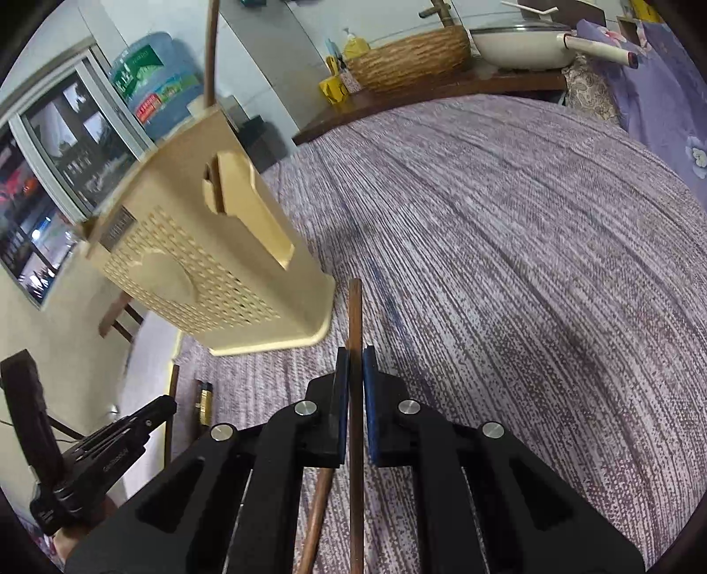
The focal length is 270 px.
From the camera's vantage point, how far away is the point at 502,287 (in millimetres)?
144

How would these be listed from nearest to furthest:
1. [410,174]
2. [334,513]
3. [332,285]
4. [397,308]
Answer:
1. [334,513]
2. [397,308]
3. [332,285]
4. [410,174]

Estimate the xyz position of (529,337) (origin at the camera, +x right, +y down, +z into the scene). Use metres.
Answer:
(0.091, 0.027, 0.119)

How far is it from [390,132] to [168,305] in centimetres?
38.3

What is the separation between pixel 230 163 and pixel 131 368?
386mm

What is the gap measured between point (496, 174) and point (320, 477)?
0.882 feet

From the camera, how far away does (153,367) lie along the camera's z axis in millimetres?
268

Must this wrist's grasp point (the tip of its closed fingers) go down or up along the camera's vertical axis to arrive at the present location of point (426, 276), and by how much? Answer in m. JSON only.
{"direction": "up", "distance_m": 0.042}

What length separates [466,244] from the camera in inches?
6.97

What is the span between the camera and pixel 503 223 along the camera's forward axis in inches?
6.82

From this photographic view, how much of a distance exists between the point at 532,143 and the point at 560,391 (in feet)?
0.836

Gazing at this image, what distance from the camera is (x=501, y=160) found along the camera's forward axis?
0.219 meters

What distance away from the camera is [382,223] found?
234 mm

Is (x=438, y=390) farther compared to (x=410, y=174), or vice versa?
(x=410, y=174)

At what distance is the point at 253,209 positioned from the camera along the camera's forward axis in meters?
0.138

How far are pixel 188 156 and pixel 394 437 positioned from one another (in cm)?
13.3

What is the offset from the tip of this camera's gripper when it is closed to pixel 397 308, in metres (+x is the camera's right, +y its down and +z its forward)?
(0.026, -0.022, 0.042)

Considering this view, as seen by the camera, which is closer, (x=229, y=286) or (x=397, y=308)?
(x=229, y=286)

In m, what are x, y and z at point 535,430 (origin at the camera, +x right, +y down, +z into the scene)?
(0.083, 0.066, 0.090)

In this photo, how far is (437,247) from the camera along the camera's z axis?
18.8cm

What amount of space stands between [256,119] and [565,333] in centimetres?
89.6

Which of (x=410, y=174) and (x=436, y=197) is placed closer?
(x=436, y=197)

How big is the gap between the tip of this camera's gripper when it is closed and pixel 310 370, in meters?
0.054

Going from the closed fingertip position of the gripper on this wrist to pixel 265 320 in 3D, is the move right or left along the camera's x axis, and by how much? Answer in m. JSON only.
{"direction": "left", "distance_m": 0.058}

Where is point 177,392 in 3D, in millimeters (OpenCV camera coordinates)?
(-178, 108, 217)

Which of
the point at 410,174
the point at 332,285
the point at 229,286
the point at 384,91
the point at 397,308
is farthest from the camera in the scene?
the point at 384,91

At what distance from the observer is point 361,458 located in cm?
10.1
